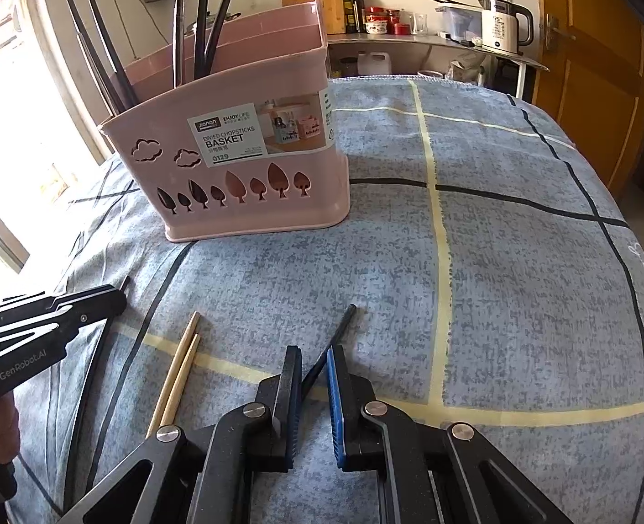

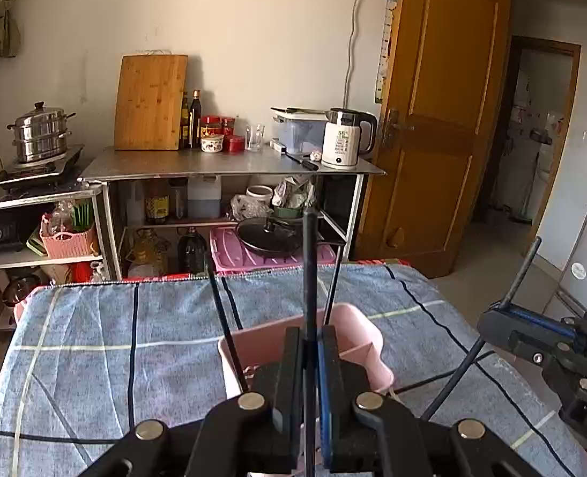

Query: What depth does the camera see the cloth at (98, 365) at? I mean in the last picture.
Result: About 15in
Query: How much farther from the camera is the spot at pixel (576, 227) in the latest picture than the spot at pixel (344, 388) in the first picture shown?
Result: 73in
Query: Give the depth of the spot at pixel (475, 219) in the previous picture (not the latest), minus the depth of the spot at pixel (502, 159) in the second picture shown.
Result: -107in
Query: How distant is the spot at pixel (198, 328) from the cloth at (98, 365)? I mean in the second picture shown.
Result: About 6in
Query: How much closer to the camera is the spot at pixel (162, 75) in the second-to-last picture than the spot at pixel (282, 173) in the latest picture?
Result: 42in
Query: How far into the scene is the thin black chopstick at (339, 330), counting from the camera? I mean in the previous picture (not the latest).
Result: About 5in
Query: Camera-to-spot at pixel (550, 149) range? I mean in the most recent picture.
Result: About 114in
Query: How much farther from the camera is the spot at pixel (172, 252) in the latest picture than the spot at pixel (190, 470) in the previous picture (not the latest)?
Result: 60in
